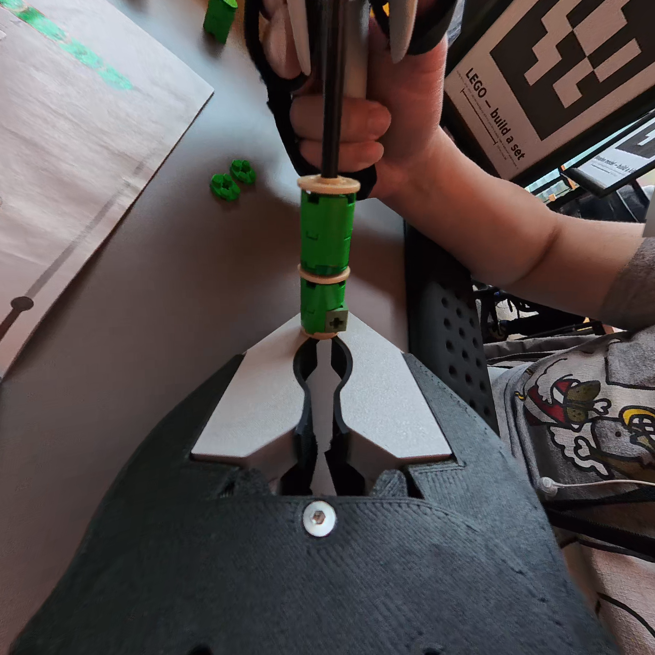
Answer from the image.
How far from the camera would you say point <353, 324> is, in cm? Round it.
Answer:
11 cm
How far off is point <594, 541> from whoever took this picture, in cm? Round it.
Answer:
21 cm
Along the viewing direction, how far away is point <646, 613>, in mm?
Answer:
178 mm
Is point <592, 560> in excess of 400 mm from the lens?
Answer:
No
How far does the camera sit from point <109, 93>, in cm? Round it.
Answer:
13 cm
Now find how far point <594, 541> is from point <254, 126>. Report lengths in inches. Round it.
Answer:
16 in
